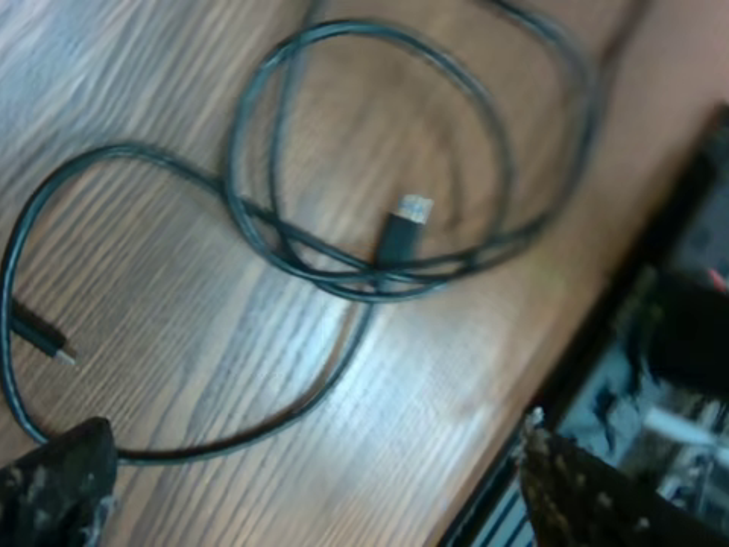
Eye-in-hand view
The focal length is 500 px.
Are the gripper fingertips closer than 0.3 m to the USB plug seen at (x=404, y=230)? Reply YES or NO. YES
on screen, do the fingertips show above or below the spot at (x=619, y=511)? above
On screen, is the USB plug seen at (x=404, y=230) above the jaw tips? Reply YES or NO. YES
